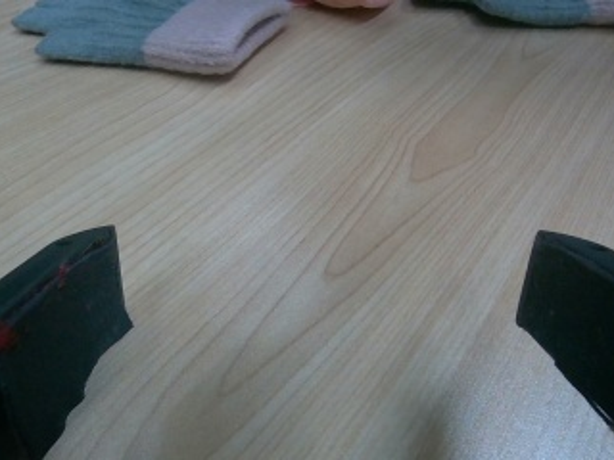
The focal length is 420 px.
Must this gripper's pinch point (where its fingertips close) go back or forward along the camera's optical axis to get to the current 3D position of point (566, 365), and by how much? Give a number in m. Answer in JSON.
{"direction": "back", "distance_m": 0.035}

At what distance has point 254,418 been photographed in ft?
0.360

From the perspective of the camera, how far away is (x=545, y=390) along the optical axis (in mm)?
119

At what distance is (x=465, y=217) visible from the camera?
0.160m

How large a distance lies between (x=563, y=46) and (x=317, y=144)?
174 mm

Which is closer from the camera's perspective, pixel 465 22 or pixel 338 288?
pixel 338 288

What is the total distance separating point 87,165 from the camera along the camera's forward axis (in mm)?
171

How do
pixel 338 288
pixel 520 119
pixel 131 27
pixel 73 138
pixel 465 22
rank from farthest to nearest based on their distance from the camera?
1. pixel 465 22
2. pixel 131 27
3. pixel 520 119
4. pixel 73 138
5. pixel 338 288

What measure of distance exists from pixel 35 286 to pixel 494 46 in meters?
0.266

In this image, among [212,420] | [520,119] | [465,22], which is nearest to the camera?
[212,420]

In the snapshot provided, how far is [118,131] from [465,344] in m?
0.167

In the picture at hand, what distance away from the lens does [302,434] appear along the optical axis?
108 mm

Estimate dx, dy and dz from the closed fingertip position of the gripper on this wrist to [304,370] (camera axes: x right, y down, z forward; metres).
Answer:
(-0.004, 0.033, 0.005)

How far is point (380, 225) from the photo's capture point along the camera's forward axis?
156 millimetres

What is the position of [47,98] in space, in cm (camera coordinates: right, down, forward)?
(-13.2, -6.7, 20.2)

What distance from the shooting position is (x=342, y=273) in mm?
141

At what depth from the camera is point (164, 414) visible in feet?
0.357

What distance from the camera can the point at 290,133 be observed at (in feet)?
0.622

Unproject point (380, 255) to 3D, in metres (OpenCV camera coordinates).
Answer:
(0.025, 0.009, 0.147)

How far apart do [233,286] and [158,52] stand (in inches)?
5.69

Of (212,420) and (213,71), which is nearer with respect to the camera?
(212,420)

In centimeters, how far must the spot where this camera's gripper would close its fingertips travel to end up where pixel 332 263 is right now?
3.1

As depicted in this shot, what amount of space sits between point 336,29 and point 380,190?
142 millimetres

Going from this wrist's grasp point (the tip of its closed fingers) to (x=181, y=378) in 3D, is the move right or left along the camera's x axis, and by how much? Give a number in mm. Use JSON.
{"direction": "left", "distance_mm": 38}

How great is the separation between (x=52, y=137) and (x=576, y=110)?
0.815 feet

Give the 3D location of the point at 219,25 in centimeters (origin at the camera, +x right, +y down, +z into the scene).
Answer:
(-4.6, -10.7, 21.6)
